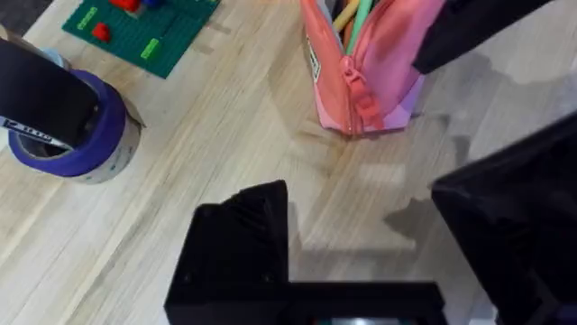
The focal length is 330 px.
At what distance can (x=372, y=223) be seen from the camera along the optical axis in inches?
10.67

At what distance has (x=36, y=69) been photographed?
0.221 meters

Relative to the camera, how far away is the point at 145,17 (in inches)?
14.58

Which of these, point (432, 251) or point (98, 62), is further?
point (98, 62)

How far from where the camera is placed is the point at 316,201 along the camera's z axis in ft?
0.930

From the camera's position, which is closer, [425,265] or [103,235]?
[425,265]

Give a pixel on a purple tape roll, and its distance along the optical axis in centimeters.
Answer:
(106, 135), 28.6 centimeters

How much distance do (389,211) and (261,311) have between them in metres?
0.185

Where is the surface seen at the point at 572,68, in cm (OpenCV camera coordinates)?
(24.9, -8.5, 28.6)

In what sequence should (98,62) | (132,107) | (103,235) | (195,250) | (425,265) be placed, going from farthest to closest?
(98,62), (132,107), (103,235), (425,265), (195,250)

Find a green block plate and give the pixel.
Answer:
[136,32]

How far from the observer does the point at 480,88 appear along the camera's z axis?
29.2 cm

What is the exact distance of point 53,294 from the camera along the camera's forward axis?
0.293 meters

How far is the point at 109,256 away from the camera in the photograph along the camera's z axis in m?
0.296

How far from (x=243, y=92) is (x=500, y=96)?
0.234 m

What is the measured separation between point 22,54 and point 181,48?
0.518 feet

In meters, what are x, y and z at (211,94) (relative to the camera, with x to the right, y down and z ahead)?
(-0.075, -0.072, 0.332)

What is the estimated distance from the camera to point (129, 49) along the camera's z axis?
14.23 inches

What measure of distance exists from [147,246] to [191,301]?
0.192 m
